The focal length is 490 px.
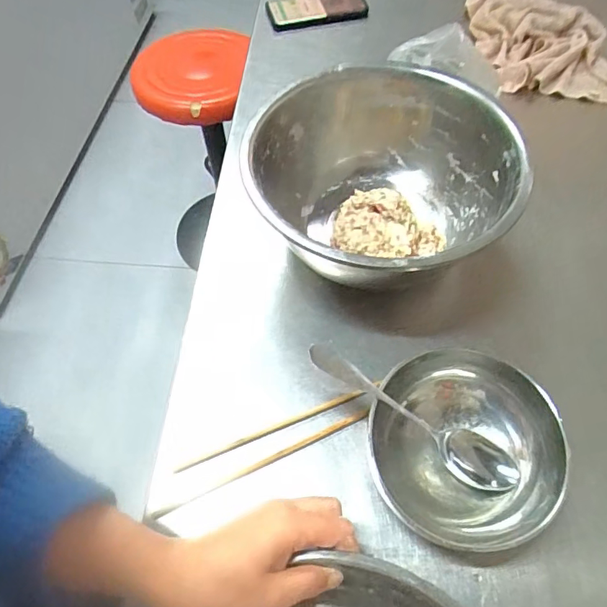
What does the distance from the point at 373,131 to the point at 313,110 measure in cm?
8.2

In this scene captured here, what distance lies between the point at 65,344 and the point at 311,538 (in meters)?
1.337

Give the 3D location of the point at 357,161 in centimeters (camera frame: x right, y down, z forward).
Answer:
(6.4, -17.0, 58.9)

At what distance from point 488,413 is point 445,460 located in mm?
55

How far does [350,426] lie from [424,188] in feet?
0.971

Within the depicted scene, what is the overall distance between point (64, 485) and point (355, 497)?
0.805 ft

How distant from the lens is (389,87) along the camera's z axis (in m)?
0.570

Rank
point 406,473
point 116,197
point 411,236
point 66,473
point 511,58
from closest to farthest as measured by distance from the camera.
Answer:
point 66,473 → point 406,473 → point 411,236 → point 511,58 → point 116,197

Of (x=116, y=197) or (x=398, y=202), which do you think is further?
(x=116, y=197)

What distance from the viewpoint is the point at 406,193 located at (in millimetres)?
583

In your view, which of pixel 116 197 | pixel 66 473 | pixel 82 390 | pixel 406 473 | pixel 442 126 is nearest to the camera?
pixel 66 473

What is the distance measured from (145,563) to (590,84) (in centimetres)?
82.6

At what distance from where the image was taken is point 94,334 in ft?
4.795

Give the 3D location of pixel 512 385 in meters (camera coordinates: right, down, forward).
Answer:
(0.176, 0.069, 0.416)

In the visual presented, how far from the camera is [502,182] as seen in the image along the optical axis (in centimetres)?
50.6

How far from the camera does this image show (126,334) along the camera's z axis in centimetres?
146.6

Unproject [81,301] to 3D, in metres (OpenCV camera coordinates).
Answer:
(-0.666, -0.005, 1.476)

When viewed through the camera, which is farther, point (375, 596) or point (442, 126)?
point (442, 126)

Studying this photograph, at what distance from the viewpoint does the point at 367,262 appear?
0.412 metres

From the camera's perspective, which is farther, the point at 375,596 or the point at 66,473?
the point at 375,596

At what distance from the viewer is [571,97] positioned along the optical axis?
711 millimetres

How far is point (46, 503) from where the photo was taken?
26.5 cm

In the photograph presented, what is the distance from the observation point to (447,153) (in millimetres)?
584
